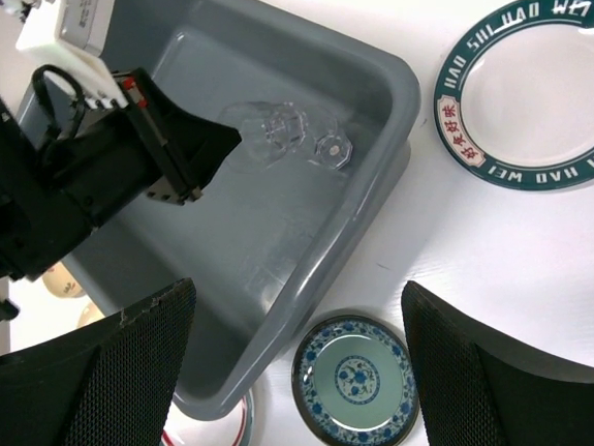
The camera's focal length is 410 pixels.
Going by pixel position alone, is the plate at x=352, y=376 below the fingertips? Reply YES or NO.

YES

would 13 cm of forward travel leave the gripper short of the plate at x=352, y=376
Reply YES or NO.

NO

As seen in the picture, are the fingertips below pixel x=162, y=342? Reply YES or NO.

NO

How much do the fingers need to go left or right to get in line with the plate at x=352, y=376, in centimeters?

5.1 to the right

